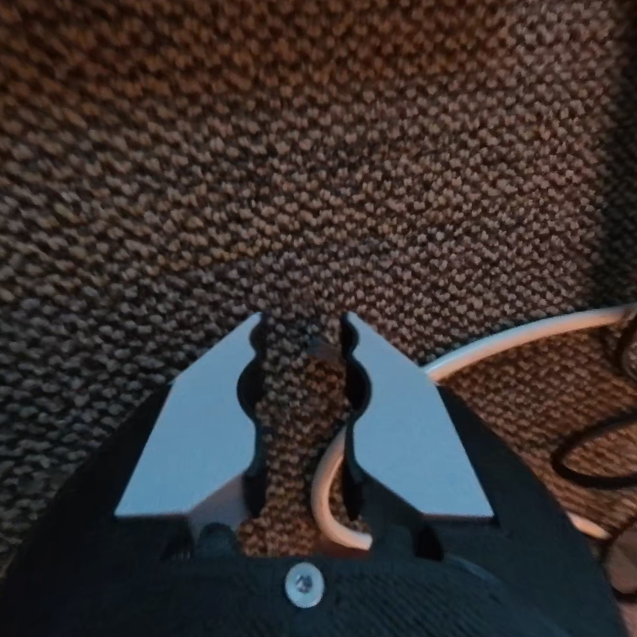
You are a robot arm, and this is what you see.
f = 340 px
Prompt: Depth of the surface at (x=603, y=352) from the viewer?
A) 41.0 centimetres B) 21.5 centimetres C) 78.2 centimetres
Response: B

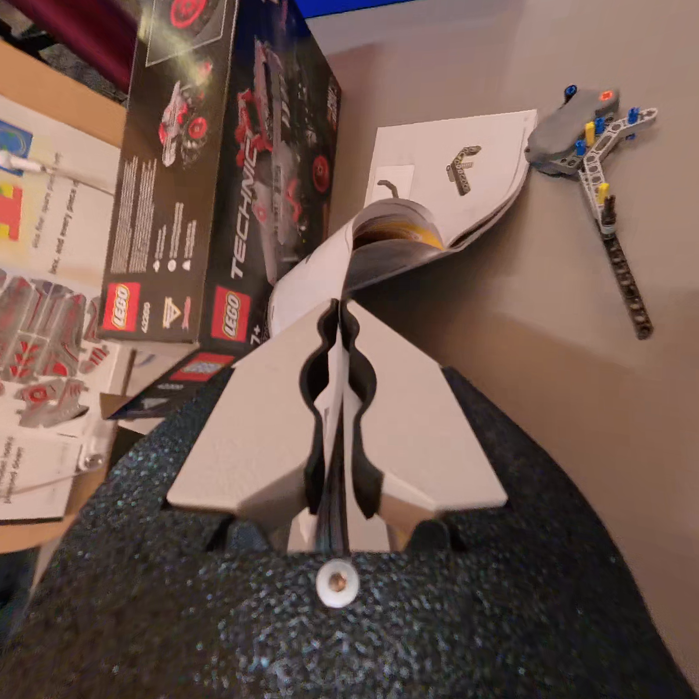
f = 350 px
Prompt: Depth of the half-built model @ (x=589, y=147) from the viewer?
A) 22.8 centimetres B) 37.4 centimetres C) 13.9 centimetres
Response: A

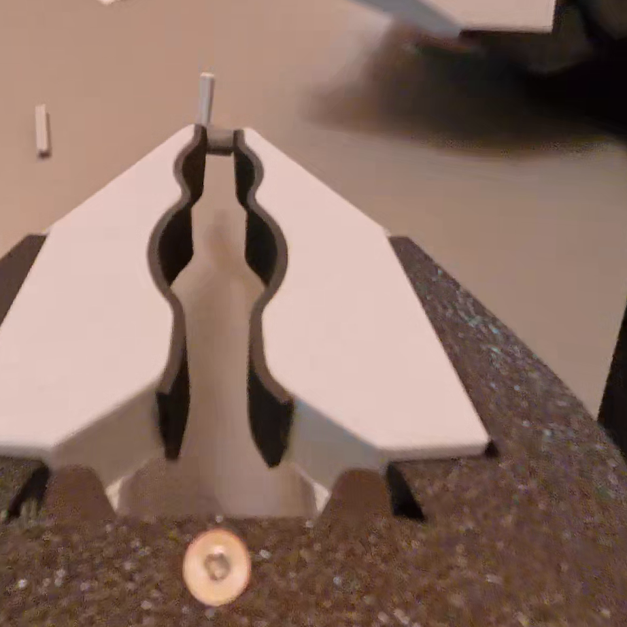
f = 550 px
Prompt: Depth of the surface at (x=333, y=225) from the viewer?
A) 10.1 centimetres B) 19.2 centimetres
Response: A

